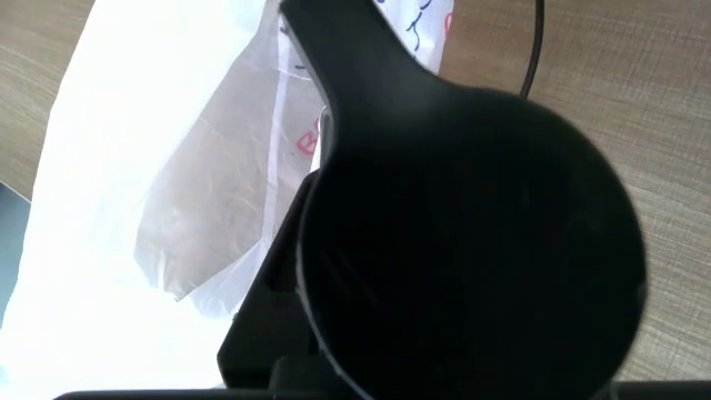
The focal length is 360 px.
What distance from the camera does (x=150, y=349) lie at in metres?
0.252

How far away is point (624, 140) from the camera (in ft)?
0.682

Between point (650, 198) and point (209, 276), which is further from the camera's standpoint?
point (209, 276)

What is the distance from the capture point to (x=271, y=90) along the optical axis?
0.290m

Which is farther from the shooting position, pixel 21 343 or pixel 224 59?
pixel 224 59

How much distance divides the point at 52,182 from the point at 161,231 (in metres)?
0.101

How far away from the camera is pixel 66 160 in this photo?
18.9cm

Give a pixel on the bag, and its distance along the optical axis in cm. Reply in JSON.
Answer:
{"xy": [146, 167], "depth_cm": 26.4}

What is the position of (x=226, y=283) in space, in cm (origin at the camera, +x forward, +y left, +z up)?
(26.9, 9.5, -6.5)

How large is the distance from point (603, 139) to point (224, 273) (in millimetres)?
269

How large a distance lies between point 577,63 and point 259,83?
22.8 cm

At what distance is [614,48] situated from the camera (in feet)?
0.726

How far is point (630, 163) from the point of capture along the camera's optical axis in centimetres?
20.4

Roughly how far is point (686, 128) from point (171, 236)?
35.0 centimetres

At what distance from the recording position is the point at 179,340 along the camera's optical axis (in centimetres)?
26.3

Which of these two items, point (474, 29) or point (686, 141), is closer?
point (686, 141)

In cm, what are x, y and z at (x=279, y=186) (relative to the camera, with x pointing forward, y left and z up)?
(27.2, 5.5, 0.9)

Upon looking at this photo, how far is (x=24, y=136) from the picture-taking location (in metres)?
0.394
